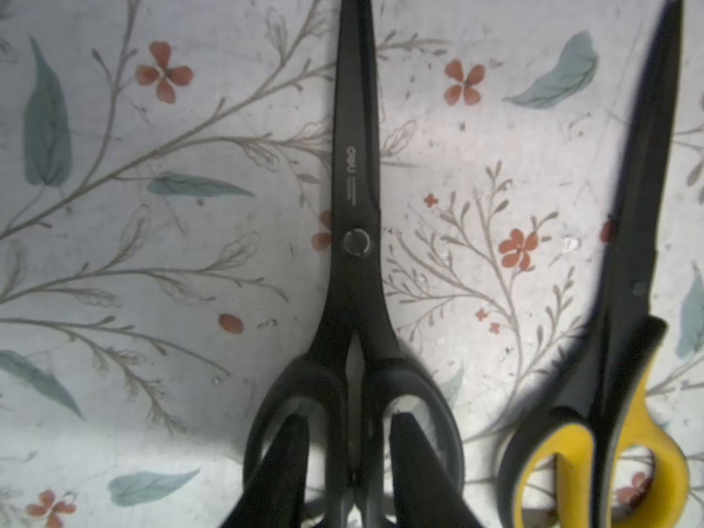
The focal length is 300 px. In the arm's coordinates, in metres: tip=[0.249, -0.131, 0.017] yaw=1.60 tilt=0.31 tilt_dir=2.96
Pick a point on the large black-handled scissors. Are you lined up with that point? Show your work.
Large black-handled scissors: at (356, 312)
Where the gripper would land: (345, 428)
Error right in the picture ≈ 0.003 m
Error up in the picture ≈ 0.035 m
Picture right, in the arm's axes = (cos(yaw), sin(yaw)) = (cos(1.60), sin(1.60)) = (-0.029, 1.000)
Picture up, in the arm's axes = (-sin(yaw), cos(yaw)) = (-1.000, -0.029)
Move = error right · picture right + error up · picture up = 0.003 · (-0.029, 1.000) + 0.035 · (-1.000, -0.029) = (-0.035, 0.002) m
Target = tip + move = (0.249, -0.131) + (-0.035, 0.002) = (0.214, -0.129) m
Length of the move = √((-0.035)² + 0.002²) = 0.035 m
Lined up (within 0.02 m)? 0.035 ≥ 0.02, so no
